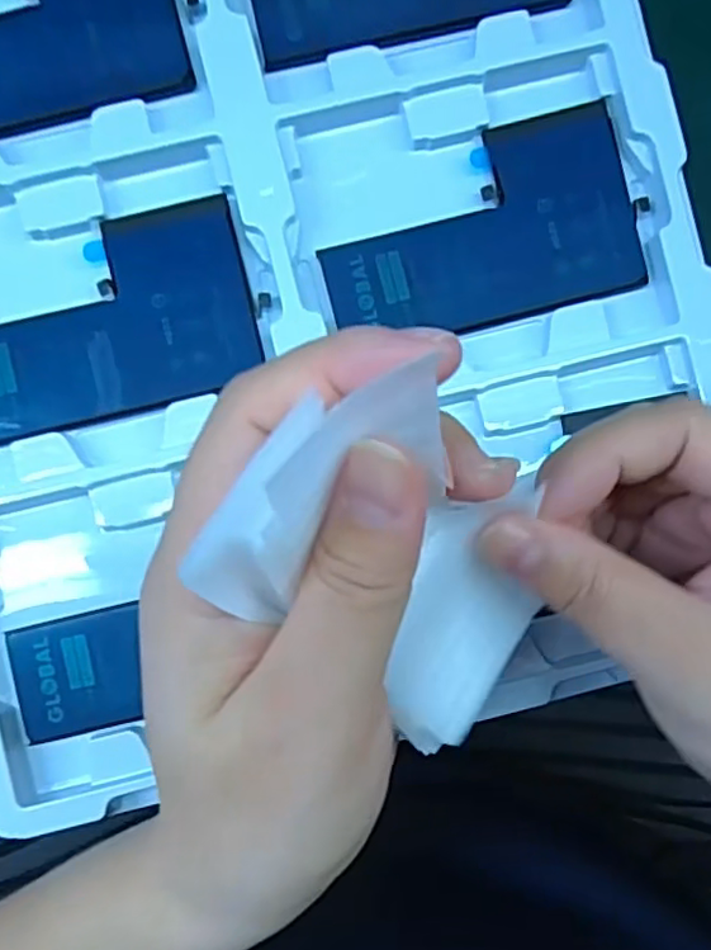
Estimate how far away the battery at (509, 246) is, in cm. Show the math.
Edges: (321, 271), (628, 189)
Physical size ≈ 10.9 cm
Size in pixels = √((628 - 321)² + (271 - 189)²) = 318 px
Focal length ≈ 740 px
Depth = focal length · physical size / size in pixels = 740 · 10.9 / 318 = 25.4 cm
